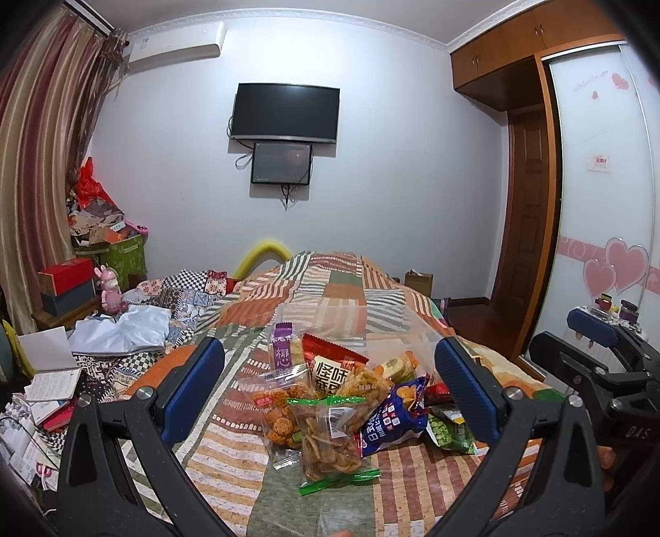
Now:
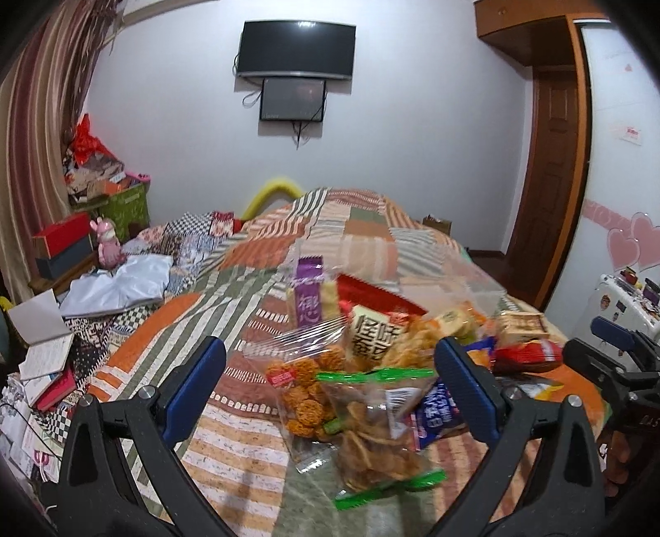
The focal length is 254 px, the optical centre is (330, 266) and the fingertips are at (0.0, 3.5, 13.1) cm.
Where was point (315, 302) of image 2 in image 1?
[287, 353]
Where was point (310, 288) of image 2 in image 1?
[283, 343]
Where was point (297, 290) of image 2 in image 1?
[274, 344]
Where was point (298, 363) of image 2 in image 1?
[274, 392]
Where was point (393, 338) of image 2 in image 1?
[343, 378]
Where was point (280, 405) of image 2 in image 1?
[263, 424]
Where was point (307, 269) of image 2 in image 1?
[282, 331]
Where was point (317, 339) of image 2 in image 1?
[288, 377]
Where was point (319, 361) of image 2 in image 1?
[289, 392]
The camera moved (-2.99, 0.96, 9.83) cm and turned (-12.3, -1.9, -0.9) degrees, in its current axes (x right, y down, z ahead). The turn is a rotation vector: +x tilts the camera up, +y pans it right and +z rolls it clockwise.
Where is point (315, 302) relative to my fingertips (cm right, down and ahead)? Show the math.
In image 1: (287, 353)
Lens distortion: too large to triangulate
Depth by eye ≈ 20.1 cm
Right of the camera = (x − centre x) × depth / focal length = (315 − 330) × 20.1 / 254 = -1.2 cm
Down from the camera = (y − centre y) × depth / focal length = (302 − 266) × 20.1 / 254 = 2.8 cm
Offset = (right, down, depth) − fingertips = (-1.2, 2.8, 20.1) − (0.0, 3.5, 13.1) = (-1.2, -0.7, 7.0) cm
Would closing now pinch that exact spot? no
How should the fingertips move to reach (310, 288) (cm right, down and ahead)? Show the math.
In image 1: (283, 343)
Lens distortion: too large to triangulate
Depth by eye ≈ 20.1 cm
Right of the camera = (x − centre x) × depth / focal length = (310 − 330) × 20.1 / 254 = -1.6 cm
Down from the camera = (y − centre y) × depth / focal length = (288 − 266) × 20.1 / 254 = 1.7 cm
Offset = (right, down, depth) − fingertips = (-1.6, 1.7, 20.1) − (0.0, 3.5, 13.1) = (-1.6, -1.8, 7.0) cm
Would closing now pinch that exact spot? no
